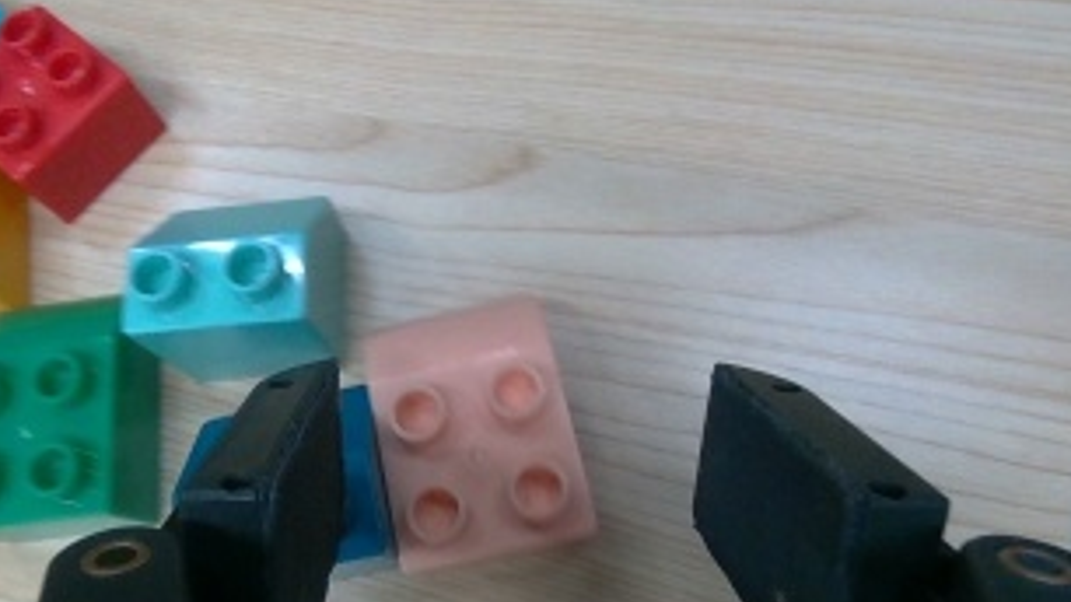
Query: In standard image coordinates, is the x value of the blue brick at column 232, row 292 greater than half the image width?
Result: No
Query: After a left-right flip of the image, is the blue brick at column 232, row 292 to the left or right of the pink brick at column 481, row 460?
Result: Right
